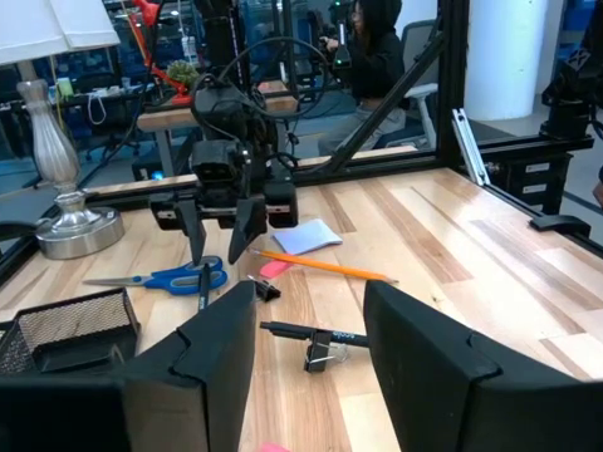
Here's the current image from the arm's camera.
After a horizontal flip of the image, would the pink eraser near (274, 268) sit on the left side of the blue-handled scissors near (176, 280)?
yes
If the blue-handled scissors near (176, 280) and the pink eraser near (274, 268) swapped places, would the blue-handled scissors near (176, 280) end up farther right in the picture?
yes
